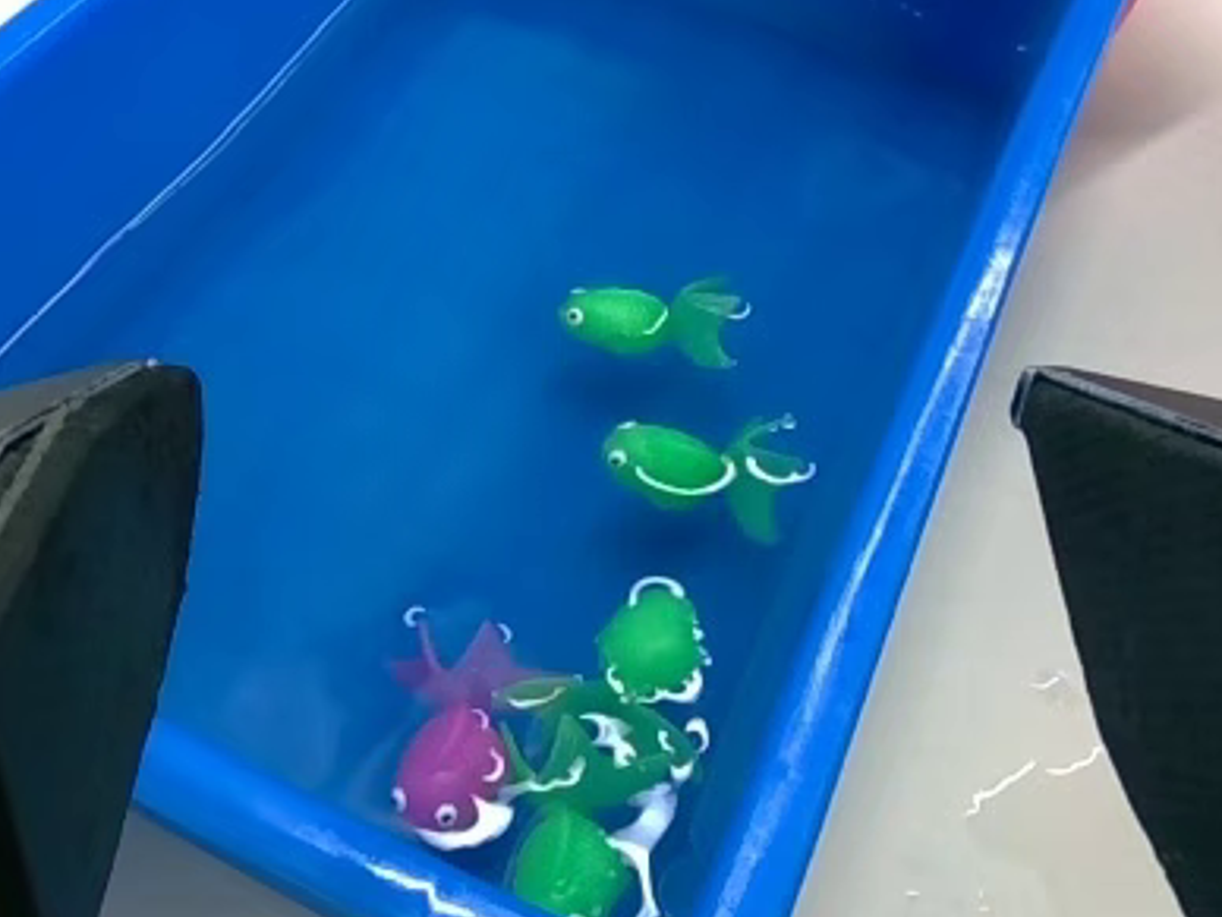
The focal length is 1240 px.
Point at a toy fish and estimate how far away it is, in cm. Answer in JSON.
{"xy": [622, 322], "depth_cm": 26.7}
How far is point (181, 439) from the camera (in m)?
0.096
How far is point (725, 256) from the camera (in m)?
0.299
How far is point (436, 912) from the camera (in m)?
0.144
